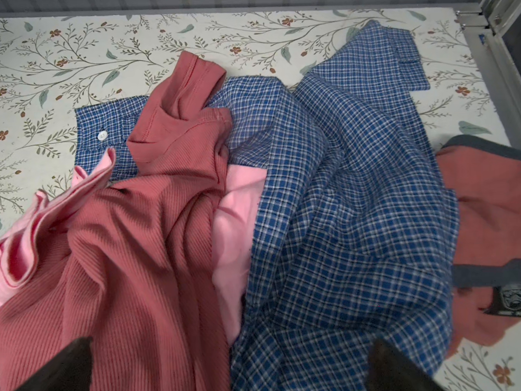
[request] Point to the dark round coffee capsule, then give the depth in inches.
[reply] can't see any dark round coffee capsule
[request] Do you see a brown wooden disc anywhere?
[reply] no
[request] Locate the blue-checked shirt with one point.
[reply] (342, 219)
